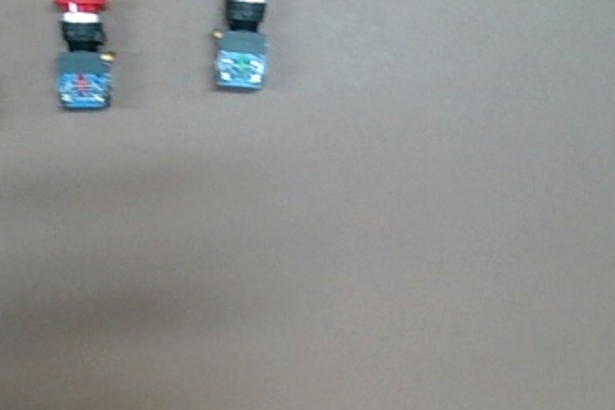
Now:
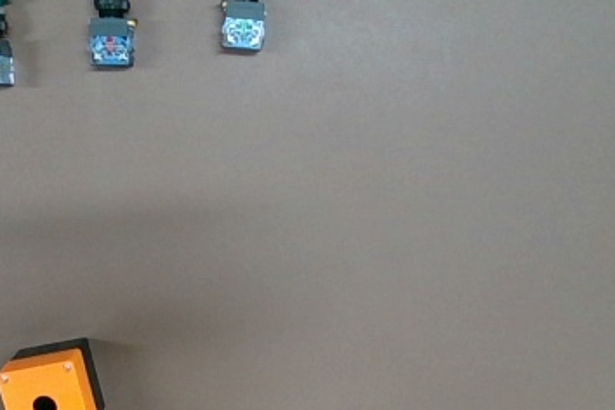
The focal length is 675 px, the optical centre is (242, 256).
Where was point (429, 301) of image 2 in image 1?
[457, 373]
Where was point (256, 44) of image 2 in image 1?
[256, 82]
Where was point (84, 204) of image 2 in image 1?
[55, 266]
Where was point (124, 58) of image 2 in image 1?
[98, 99]
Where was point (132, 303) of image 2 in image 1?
[114, 378]
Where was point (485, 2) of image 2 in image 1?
[526, 30]
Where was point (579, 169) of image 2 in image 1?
out of view
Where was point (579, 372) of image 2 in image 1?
out of view
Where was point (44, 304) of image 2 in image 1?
[10, 381]
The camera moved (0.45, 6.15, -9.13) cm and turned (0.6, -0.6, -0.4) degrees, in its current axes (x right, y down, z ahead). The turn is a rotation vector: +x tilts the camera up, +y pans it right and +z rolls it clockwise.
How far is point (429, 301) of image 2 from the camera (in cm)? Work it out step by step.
Match in image 1: (457, 373)
Lens distortion: small
Without the rotation = (457, 373) rotated by (-0.6, 0.6, 0.4) degrees = (464, 382)
Parallax in y = 382 - 301 = 81 px
Pixels from centre = 382 - 256 = 126 px
Depth = (focal length × move down - pixels from centre × move ahead) / parallax = (675 × 6.15 - 126 × (-9.13)) / 81 = (4151.25 - (-1150.38)) / 81 = 5301.63 / 81 = 65.5 cm
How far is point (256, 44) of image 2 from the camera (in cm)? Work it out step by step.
Match in image 1: (256, 82)
Lens distortion: small
Without the rotation = (256, 82) rotated by (-0.6, 0.6, 0.4) degrees = (264, 90)
Parallax in y = 90 - 44 = 46 px
Pixels from centre = 90 - 256 = -166 px
Depth = (focal length × move down - pixels from centre × move ahead) / parallax = (675 × 6.15 - (-166) × (-9.13)) / 46 = (4151.25 - 1515.58) / 46 = 2635.67 / 46 = 57.3 cm
